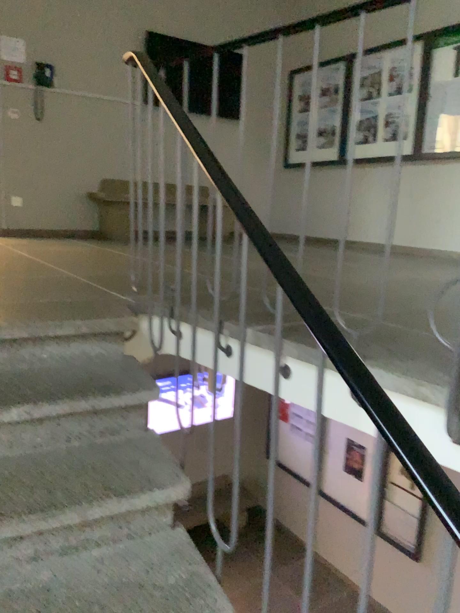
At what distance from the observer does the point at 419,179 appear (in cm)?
478

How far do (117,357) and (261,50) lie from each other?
113cm

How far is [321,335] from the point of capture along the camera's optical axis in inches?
31.7

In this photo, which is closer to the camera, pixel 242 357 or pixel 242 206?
pixel 242 206

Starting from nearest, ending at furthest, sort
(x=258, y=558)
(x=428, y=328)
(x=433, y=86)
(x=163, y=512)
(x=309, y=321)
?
1. (x=309, y=321)
2. (x=258, y=558)
3. (x=163, y=512)
4. (x=428, y=328)
5. (x=433, y=86)

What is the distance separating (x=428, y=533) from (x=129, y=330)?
1.39 m

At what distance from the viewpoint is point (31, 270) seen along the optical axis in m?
2.68

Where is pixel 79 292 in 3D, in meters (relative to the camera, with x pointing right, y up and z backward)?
(-0.66, 0.03, -2.26)

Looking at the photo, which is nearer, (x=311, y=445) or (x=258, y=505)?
(x=311, y=445)

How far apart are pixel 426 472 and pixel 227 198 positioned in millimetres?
639

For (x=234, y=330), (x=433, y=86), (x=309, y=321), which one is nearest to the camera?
(x=309, y=321)

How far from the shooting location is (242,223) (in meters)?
1.07

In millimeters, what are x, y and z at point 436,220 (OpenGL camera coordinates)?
(1928, 740, -4762)

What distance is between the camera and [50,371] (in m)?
1.68

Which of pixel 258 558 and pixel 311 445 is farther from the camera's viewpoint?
pixel 258 558

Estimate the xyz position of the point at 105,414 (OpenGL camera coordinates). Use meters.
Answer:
(-0.39, -0.36, -1.61)

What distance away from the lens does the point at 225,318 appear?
2.08 metres

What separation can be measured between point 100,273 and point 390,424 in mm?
2400

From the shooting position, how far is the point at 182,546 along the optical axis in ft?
4.47

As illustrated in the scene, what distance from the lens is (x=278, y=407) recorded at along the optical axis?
1001mm

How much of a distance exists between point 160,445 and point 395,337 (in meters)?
0.83

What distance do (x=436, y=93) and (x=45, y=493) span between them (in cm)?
460

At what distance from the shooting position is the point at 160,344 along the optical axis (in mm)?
1997
